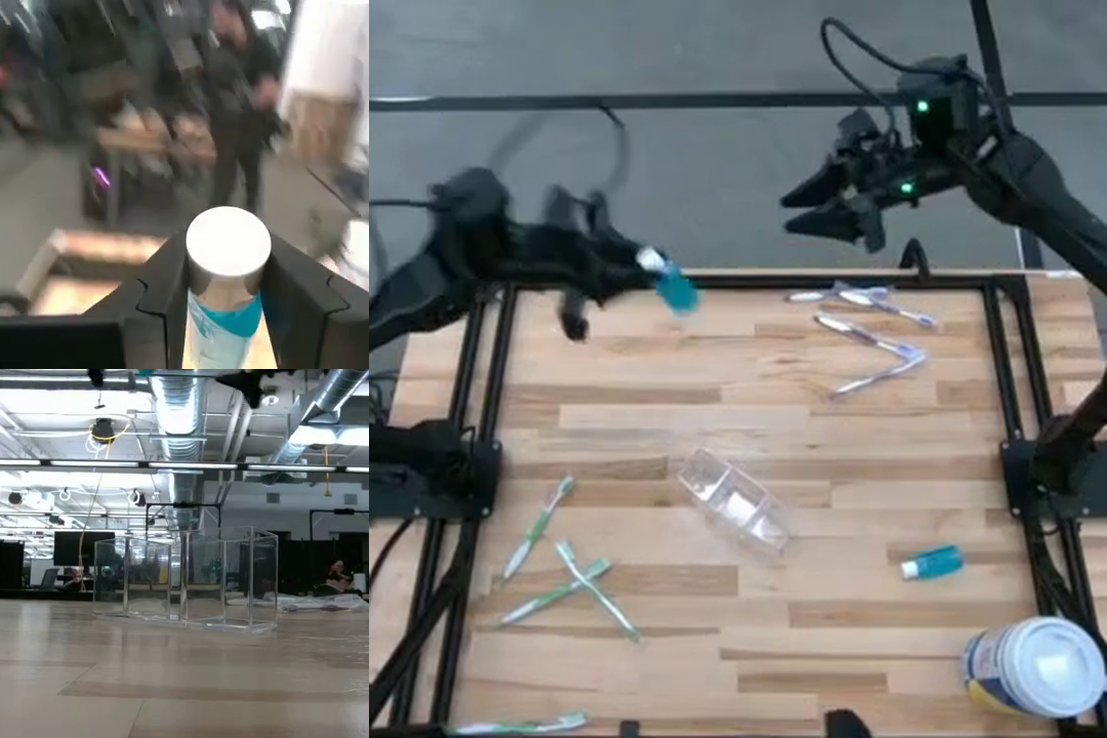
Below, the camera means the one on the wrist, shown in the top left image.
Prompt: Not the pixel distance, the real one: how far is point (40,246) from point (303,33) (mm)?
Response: roughly 4200 millimetres

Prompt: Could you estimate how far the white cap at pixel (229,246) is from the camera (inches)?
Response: roughly 3.4 inches

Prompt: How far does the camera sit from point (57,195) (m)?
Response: roughly 3.189 metres

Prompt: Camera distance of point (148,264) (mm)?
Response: roughly 82 millimetres

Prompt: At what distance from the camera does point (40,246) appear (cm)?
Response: roughly 237.0 centimetres

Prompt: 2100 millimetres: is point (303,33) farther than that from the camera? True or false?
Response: true

